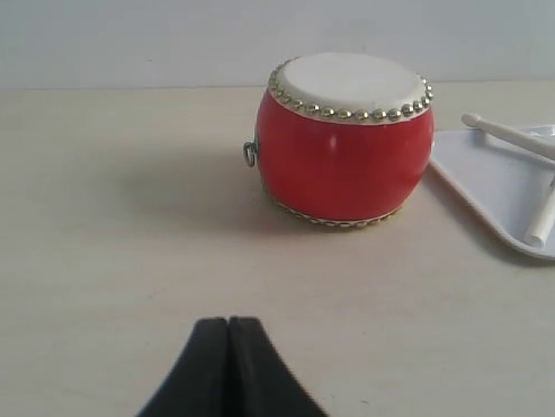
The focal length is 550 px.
For a 0.064 m opening, is the drum at (340, 150) narrow enough? Write 1 for yes and 0 for no.
0

distance the white tray at (498, 176) and the drum at (340, 150)
(Unit: metres) A rough figure will do.
0.20

Pick the farther one: the white tray at (498, 176) or the drum at (340, 150).
white tray

